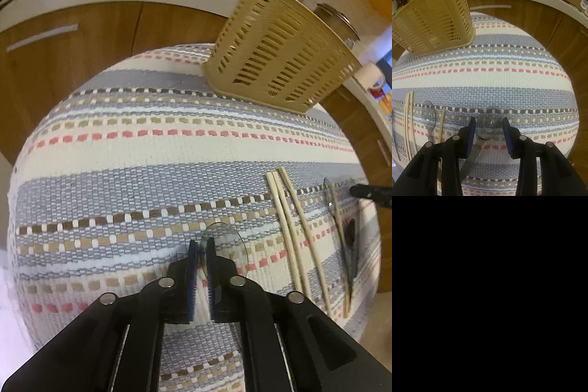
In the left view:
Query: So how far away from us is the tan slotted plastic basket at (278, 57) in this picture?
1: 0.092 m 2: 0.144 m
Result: 2
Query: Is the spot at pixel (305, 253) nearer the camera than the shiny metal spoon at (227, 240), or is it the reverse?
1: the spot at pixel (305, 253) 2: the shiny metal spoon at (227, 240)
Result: 2
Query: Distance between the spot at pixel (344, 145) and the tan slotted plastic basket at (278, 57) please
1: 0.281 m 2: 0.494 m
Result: 1
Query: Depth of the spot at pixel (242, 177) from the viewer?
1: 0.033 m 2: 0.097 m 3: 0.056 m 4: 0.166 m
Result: 4
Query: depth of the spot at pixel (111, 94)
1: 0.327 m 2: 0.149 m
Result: 2
